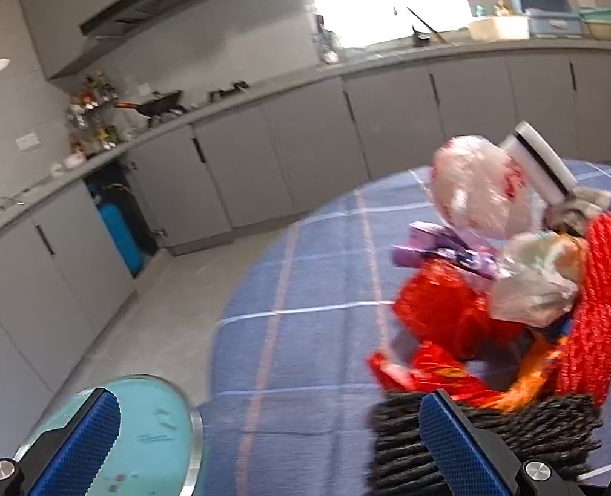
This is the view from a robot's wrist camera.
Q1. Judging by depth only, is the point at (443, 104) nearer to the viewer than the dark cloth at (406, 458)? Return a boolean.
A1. false

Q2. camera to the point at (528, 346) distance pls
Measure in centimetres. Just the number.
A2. 21.0

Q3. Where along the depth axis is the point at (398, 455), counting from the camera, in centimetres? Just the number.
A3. 14.0

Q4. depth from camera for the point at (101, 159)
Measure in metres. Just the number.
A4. 1.703

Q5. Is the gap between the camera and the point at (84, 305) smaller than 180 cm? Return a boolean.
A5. true

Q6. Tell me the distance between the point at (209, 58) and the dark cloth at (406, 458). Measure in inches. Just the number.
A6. 98.4

